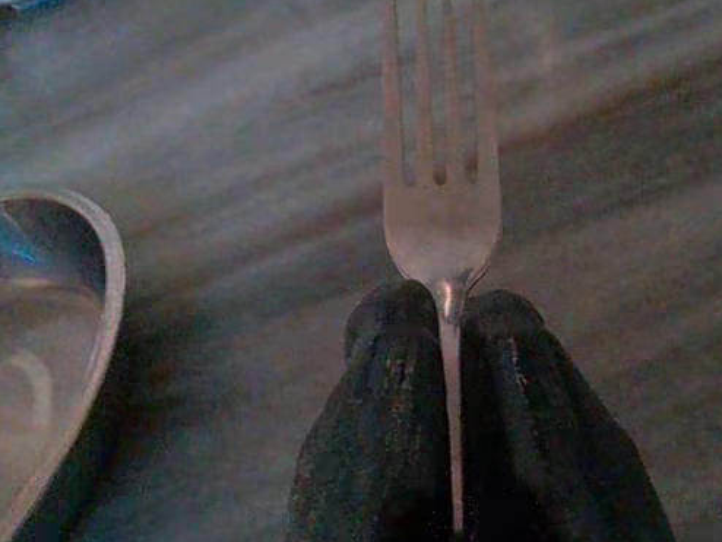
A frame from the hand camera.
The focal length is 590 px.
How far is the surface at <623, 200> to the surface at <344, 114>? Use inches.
3.5 in
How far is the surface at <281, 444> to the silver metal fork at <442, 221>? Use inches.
2.1 in
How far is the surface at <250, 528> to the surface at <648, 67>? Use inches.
5.5 in
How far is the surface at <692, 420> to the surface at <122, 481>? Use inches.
4.3 in
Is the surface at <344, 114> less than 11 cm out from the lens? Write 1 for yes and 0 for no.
0
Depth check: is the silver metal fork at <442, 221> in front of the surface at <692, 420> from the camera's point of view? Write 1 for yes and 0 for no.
0
